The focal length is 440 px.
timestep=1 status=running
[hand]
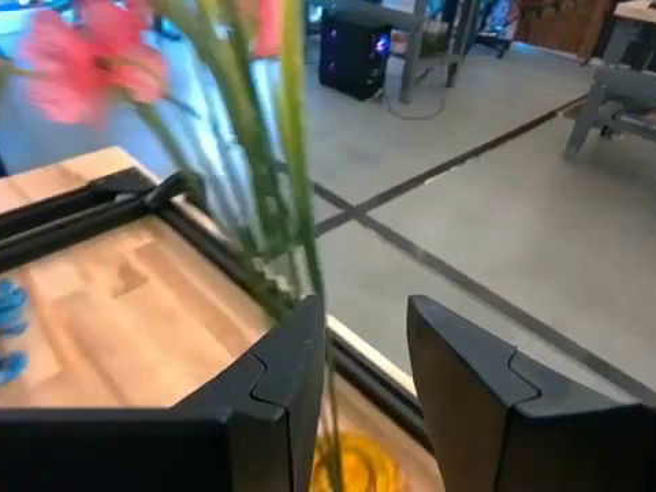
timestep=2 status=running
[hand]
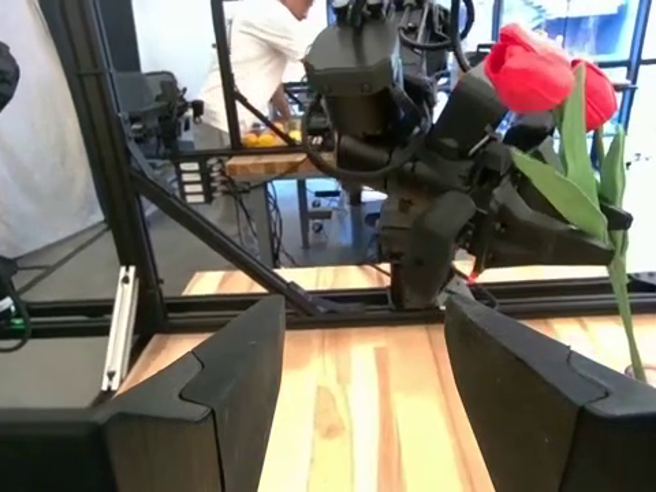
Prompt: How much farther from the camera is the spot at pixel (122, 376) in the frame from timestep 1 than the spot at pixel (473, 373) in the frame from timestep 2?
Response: 0.9 feet

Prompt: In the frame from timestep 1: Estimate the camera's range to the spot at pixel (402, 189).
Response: 7.3 feet

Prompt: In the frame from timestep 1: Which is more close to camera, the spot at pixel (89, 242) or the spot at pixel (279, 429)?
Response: the spot at pixel (279, 429)

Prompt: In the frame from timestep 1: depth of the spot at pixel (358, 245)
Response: 6.1 feet

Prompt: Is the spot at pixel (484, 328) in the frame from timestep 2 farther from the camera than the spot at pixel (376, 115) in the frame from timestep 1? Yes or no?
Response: no

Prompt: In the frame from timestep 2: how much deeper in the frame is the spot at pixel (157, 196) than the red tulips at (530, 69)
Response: 1.0 feet

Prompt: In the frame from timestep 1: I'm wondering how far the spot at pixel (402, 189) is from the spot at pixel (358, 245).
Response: 1.7 feet

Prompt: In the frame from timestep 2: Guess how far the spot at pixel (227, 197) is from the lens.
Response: 5.8 feet

